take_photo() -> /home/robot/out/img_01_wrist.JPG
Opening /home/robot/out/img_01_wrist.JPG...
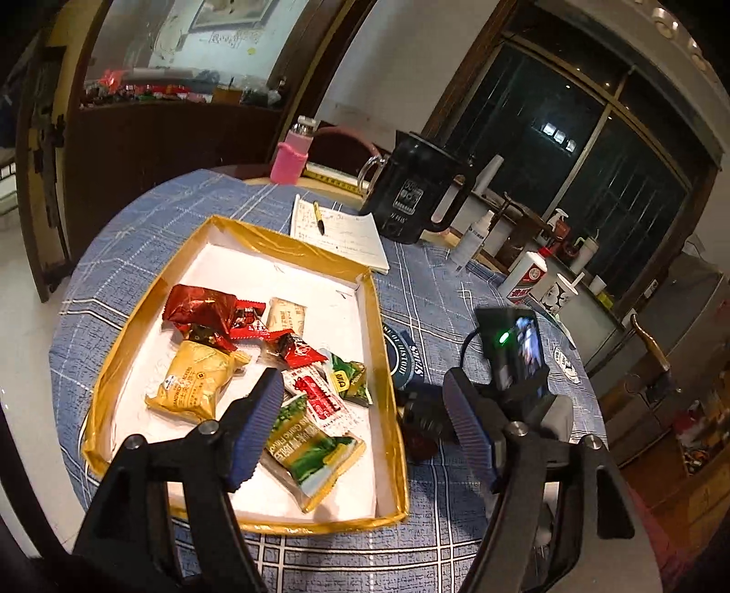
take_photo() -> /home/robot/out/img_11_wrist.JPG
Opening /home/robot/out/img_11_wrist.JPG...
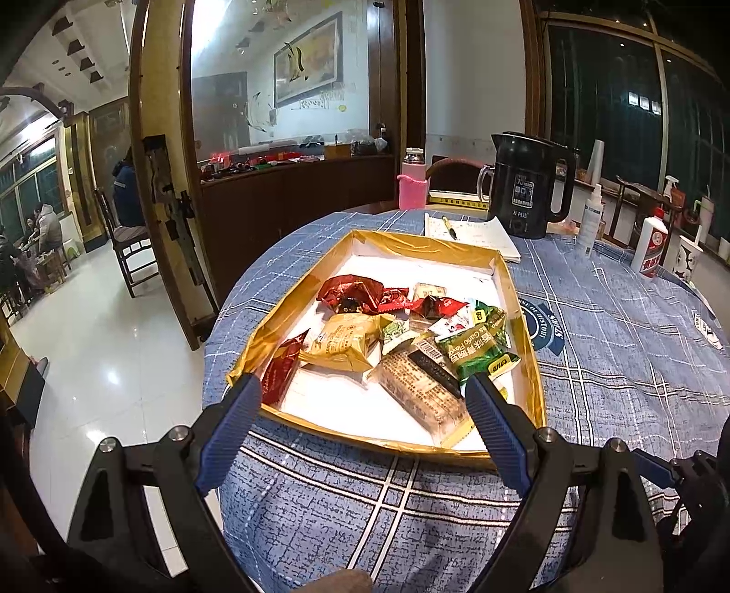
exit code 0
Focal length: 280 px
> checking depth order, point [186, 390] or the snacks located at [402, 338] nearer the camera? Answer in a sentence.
Between the snacks located at [402, 338] and point [186, 390], the nearer to the camera turns out to be the snacks located at [402, 338].
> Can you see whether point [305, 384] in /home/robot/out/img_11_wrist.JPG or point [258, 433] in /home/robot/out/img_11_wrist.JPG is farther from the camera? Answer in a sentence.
Between point [305, 384] in /home/robot/out/img_11_wrist.JPG and point [258, 433] in /home/robot/out/img_11_wrist.JPG, the object deeper in the scene is point [305, 384] in /home/robot/out/img_11_wrist.JPG.
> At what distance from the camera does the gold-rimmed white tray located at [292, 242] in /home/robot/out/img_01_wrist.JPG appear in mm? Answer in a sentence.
From where the picture was taken, the gold-rimmed white tray located at [292, 242] in /home/robot/out/img_01_wrist.JPG is about 350 millimeters away.
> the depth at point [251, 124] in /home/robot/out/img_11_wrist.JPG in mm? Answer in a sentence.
Point [251, 124] in /home/robot/out/img_11_wrist.JPG is at a depth of 1135 millimeters.
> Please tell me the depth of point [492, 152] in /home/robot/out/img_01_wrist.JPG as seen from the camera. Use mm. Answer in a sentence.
Point [492, 152] in /home/robot/out/img_01_wrist.JPG sits 1439 millimeters from the camera.
